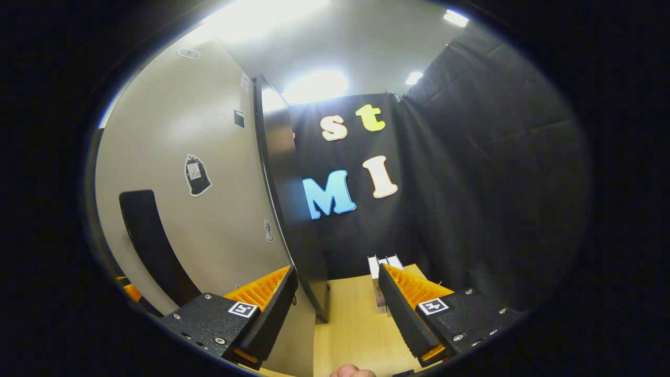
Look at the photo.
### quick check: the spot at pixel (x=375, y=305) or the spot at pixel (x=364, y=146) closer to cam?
spot at pixel (x=375, y=305)

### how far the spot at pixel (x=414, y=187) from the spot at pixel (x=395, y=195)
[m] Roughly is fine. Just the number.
0.13

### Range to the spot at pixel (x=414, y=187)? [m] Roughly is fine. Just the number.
0.97

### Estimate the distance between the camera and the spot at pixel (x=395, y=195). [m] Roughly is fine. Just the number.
1.00

